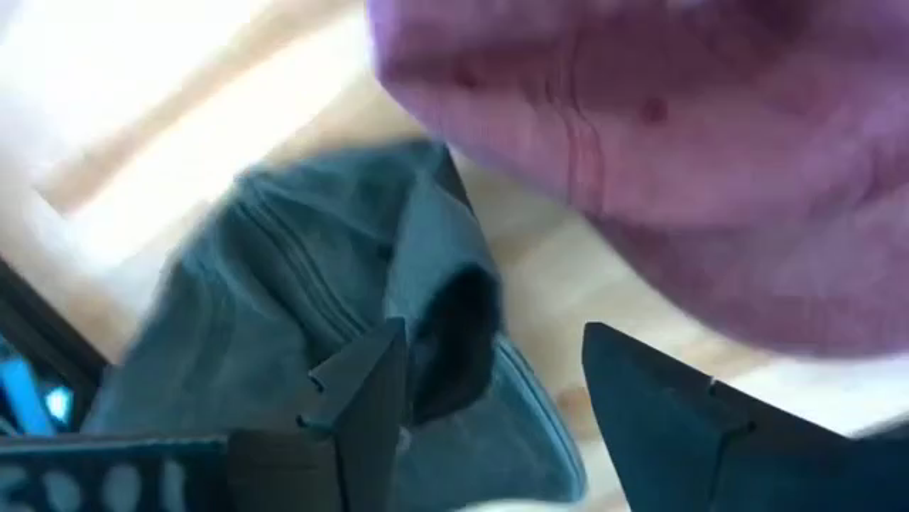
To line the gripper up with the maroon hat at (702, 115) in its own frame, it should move 10 cm right and 5 cm up.
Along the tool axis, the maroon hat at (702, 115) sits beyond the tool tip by 12 cm.
